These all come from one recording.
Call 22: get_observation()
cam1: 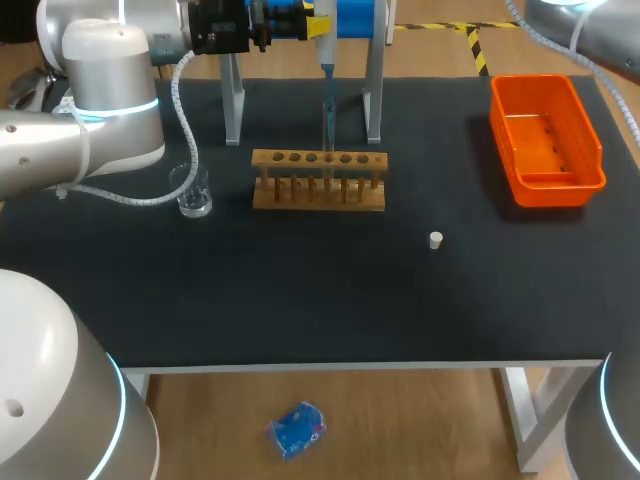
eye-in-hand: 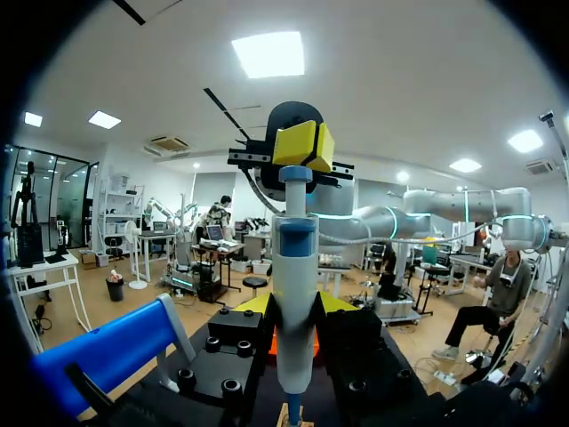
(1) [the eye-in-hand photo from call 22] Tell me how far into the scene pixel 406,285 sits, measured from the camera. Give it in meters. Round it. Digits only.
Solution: 2.6
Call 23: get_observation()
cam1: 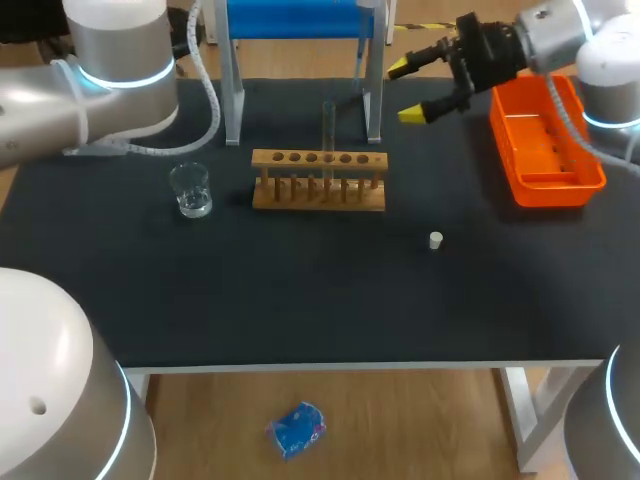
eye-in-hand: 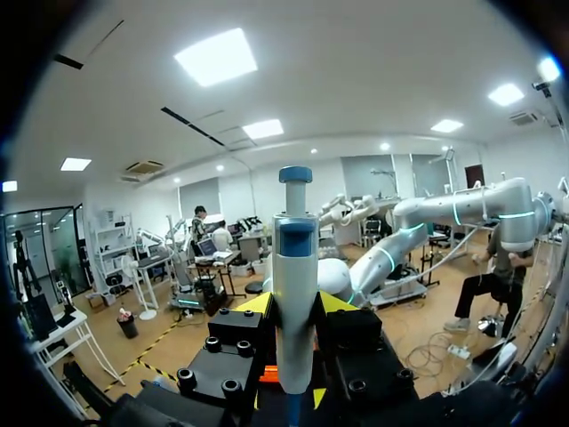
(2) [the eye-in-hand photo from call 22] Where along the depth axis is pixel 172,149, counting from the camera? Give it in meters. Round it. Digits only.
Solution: 3.4
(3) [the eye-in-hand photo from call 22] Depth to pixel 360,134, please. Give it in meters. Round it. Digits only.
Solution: 2.8
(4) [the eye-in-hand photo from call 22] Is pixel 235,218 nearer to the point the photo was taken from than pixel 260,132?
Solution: No
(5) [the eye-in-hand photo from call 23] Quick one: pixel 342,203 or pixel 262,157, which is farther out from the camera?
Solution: pixel 262,157
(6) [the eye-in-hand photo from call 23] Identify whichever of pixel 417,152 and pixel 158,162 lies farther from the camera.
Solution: pixel 417,152
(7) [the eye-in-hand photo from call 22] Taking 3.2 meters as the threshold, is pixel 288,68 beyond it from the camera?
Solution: No
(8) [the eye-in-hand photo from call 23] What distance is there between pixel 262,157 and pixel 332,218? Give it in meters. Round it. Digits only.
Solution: 3.1
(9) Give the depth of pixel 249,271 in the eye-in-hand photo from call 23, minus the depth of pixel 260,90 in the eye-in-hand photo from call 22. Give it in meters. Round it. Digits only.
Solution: 1.9
